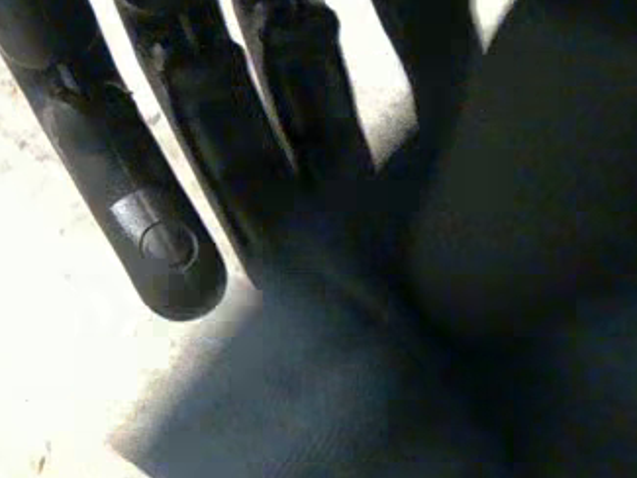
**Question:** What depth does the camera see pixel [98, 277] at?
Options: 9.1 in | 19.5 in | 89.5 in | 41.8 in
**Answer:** 19.5 in

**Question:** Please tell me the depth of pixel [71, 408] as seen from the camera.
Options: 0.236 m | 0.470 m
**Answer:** 0.470 m

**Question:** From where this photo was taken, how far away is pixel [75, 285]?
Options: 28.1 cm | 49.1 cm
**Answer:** 49.1 cm

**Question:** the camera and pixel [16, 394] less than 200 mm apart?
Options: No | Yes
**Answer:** No

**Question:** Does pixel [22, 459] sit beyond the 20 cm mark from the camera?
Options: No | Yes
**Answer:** Yes

